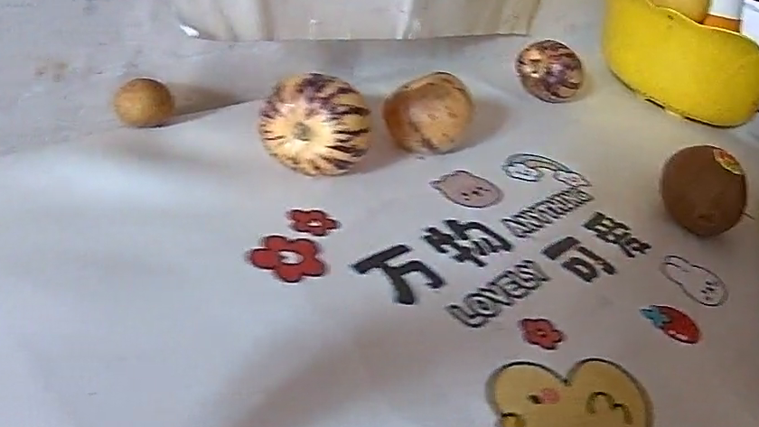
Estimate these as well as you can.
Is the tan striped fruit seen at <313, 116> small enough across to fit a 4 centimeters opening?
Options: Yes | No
No
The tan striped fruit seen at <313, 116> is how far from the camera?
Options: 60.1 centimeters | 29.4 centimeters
29.4 centimeters
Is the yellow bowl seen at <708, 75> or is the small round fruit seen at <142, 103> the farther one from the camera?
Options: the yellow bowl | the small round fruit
the yellow bowl
